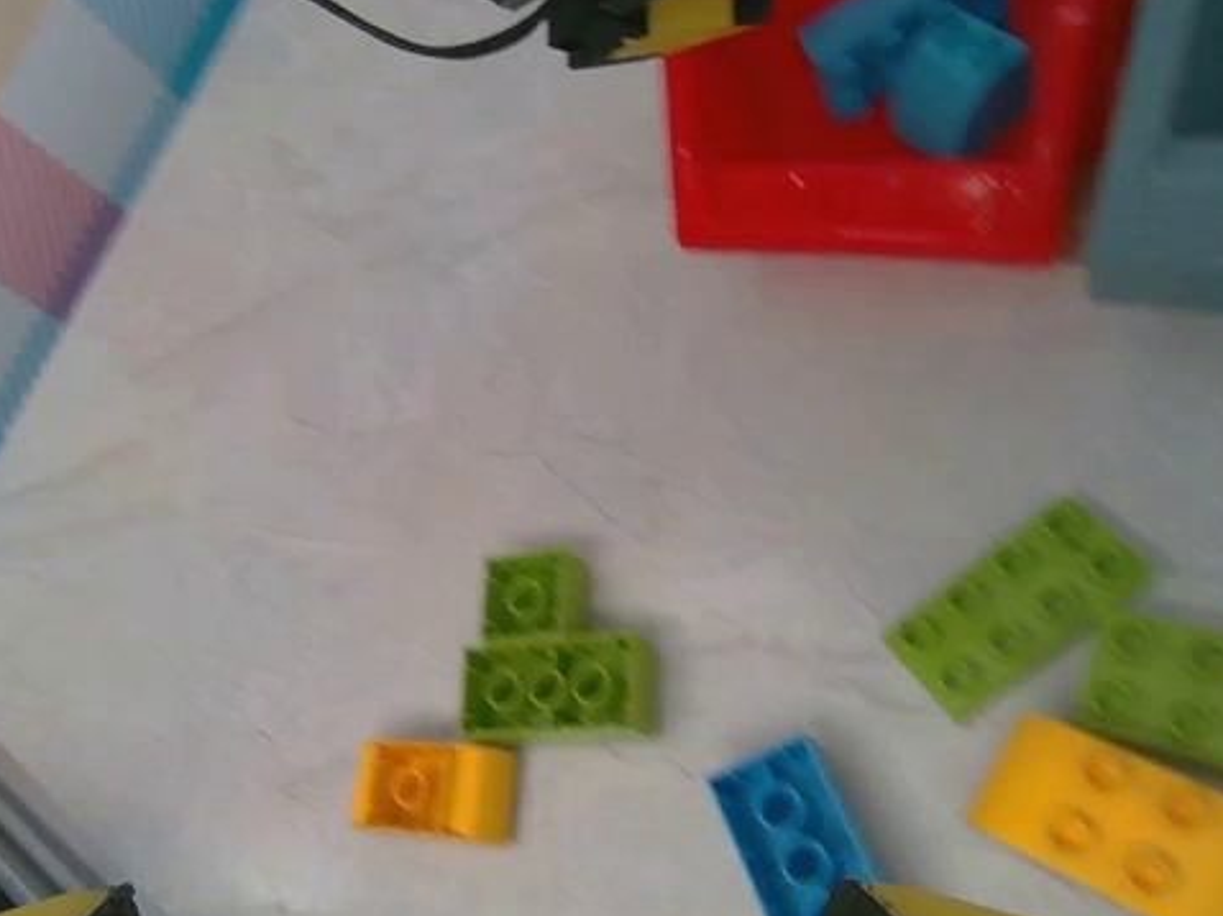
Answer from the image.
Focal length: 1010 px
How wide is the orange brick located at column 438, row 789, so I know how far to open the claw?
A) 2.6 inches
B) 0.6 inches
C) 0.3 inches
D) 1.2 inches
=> D) 1.2 inches
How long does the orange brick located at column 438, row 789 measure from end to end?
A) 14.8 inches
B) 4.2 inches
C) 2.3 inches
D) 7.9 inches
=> C) 2.3 inches
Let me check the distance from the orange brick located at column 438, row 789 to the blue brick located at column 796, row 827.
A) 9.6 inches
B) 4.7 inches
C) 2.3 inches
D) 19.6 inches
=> B) 4.7 inches
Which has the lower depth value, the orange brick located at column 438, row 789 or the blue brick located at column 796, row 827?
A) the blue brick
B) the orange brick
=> A) the blue brick
